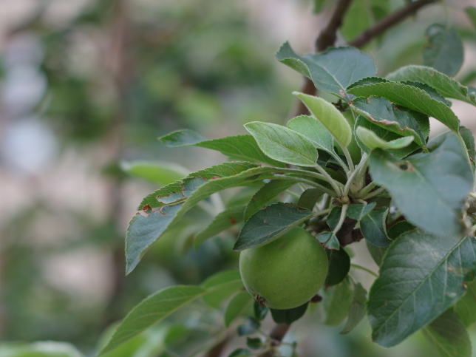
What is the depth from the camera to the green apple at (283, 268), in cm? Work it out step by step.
Edges: (243, 285), (325, 250)
Actual span parallel to the image plane ≈ 3.6 cm
Span in the image = √((325 − 243)² + (285 − 250)²) = 89 px
Focal length ≈ 2420 px
Depth = focal length × actual span ÷ span in the image = 2420 × 3.6 ÷ 89 = 97.9 cm
